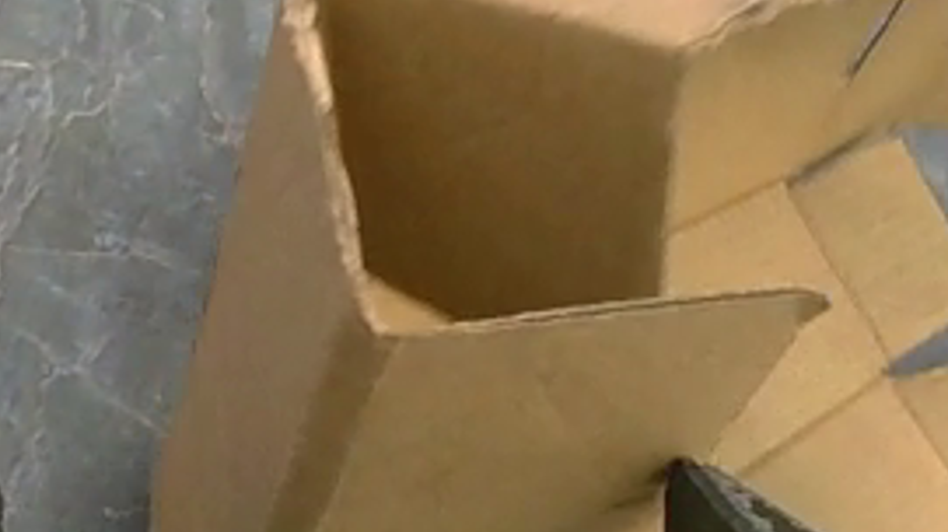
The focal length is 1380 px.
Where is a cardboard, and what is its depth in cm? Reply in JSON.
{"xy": [393, 204], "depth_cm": 15.1}
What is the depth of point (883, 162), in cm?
33.9
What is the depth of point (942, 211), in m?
0.353
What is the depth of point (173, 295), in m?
0.229
